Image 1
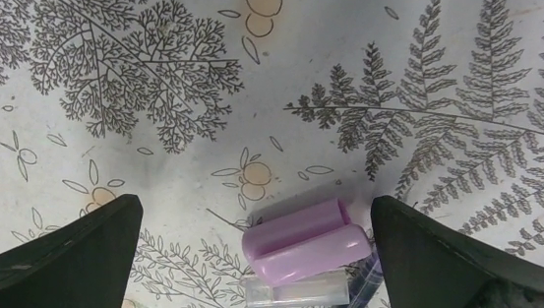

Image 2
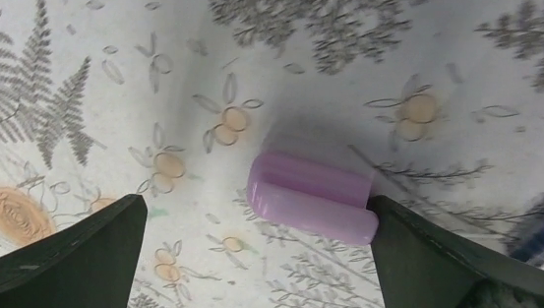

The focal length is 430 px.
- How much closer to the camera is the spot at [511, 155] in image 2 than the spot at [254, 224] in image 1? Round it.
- 3 cm
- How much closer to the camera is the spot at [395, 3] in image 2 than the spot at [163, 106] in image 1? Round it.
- 2 cm
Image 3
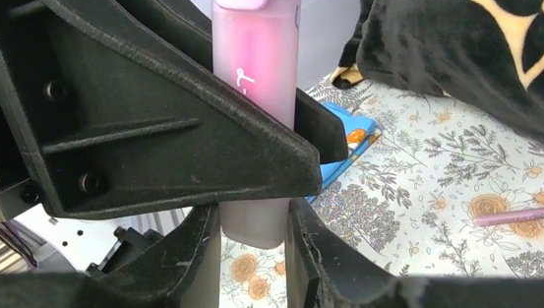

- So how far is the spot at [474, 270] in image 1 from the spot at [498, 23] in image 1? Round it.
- Approx. 8 cm
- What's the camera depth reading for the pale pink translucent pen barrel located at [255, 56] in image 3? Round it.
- Approx. 11 cm
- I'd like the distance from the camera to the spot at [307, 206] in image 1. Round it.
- Approx. 16 cm
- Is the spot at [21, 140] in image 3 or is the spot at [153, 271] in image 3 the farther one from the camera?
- The spot at [21, 140] in image 3
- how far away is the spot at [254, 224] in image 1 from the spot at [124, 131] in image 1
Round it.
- Approx. 6 cm
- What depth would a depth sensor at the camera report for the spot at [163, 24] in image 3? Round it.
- Approx. 13 cm
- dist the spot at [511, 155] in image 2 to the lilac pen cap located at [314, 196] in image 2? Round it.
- Approx. 6 cm
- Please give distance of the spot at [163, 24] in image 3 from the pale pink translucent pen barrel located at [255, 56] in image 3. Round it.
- Approx. 4 cm
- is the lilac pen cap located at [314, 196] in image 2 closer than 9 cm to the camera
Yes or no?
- No
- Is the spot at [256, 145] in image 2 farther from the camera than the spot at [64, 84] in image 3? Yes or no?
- Yes
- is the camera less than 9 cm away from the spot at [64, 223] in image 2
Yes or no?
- No
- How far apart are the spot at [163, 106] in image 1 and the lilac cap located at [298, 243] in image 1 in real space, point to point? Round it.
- Approx. 7 cm
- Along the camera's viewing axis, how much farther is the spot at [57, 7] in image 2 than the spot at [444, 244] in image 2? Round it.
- Approx. 5 cm
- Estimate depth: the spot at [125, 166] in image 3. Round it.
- Approx. 13 cm
